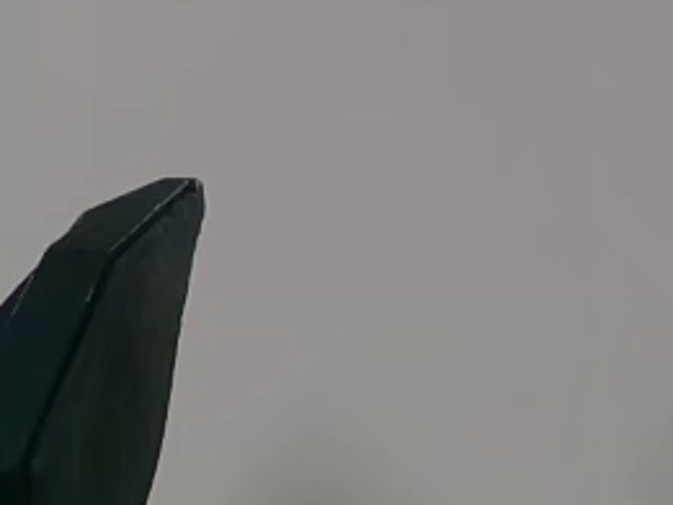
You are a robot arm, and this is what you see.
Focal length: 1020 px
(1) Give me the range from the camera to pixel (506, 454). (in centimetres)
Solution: 19.8
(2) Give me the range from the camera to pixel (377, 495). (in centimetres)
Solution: 19.0
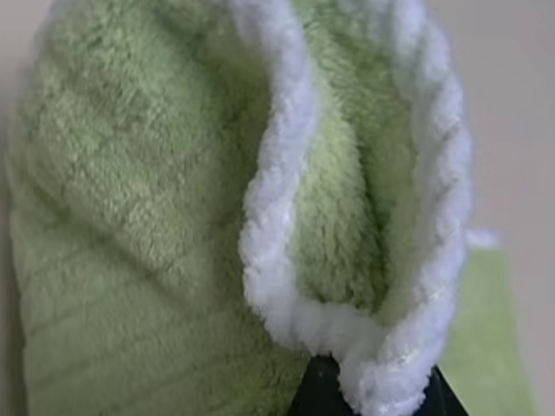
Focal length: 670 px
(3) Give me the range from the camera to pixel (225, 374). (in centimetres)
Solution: 11.3
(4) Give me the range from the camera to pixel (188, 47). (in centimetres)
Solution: 11.4
